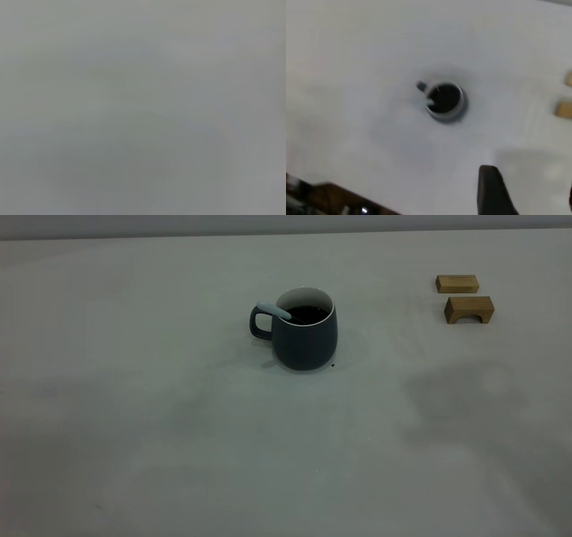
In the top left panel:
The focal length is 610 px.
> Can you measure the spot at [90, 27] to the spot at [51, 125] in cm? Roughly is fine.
11 centimetres.
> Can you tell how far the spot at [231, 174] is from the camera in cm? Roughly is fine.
52 centimetres.
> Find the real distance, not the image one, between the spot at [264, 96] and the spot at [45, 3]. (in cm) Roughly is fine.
22 centimetres.
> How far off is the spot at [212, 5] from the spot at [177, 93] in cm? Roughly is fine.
10 centimetres.
